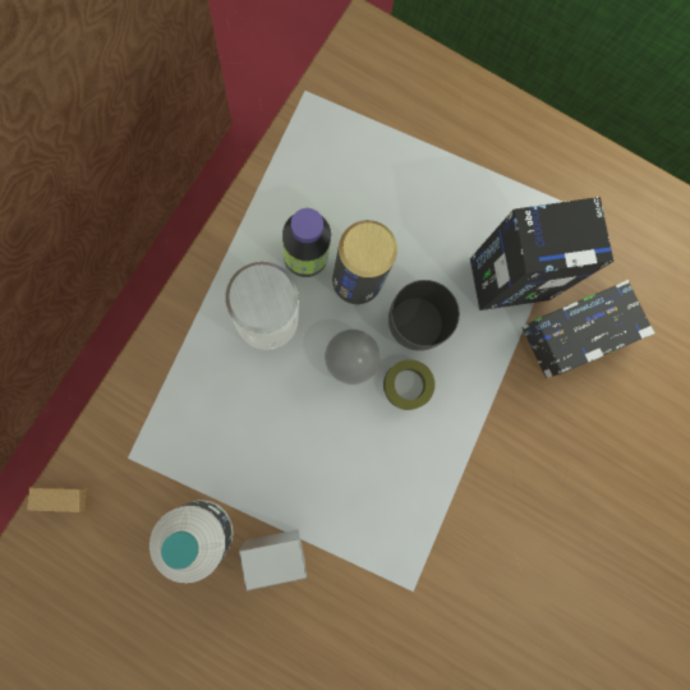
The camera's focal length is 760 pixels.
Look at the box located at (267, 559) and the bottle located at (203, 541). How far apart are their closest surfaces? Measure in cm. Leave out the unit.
1.3
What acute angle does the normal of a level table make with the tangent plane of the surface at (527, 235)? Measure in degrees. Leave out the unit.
89
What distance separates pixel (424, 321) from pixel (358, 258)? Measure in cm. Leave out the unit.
15.7
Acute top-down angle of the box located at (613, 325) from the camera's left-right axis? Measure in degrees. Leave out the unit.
24
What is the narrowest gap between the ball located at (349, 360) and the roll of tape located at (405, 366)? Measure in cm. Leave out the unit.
1.3
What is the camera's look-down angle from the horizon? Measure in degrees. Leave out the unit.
81
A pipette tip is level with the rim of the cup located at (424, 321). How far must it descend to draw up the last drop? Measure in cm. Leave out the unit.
5.9
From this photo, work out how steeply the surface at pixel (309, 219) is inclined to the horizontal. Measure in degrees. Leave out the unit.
0
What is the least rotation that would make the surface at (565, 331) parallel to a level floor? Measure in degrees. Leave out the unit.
0
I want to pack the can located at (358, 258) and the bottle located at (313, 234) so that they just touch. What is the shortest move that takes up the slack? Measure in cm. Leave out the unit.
1.1
